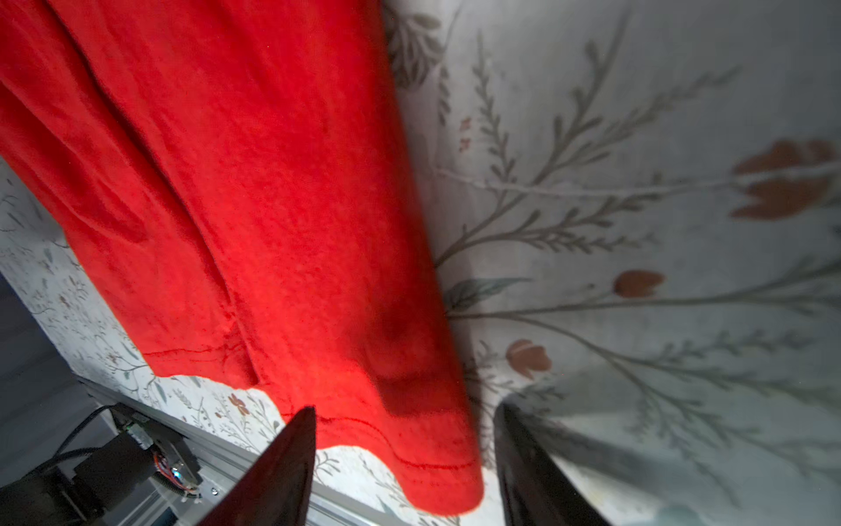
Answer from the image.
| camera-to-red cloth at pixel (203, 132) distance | 9 centimetres. |
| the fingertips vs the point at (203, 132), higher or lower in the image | Lower. |
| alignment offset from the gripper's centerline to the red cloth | 6 centimetres to the left; 8 centimetres up. |
